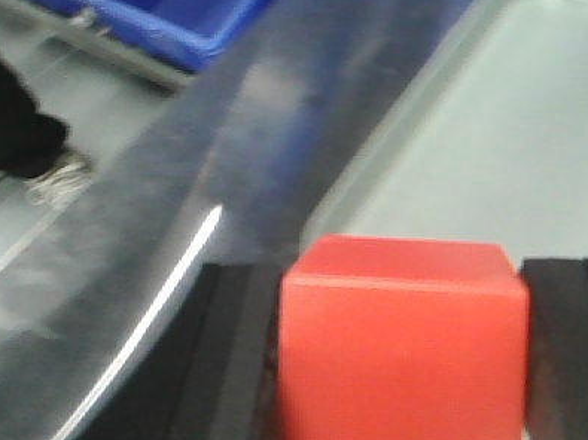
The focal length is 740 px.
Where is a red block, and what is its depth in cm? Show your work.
Position in the image: (402, 356)
Edge pixels: (280, 363), (524, 370)
Span in pixels = √((524 − 280)² + (370 − 363)²) = 244 px
Physical span ≈ 3.2 cm
Depth = focal length × physical span ÷ span in pixels = 740 × 3.2 ÷ 244 = 9.7 cm
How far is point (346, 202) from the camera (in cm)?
35.8
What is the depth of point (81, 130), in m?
1.349
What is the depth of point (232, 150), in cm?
40.4
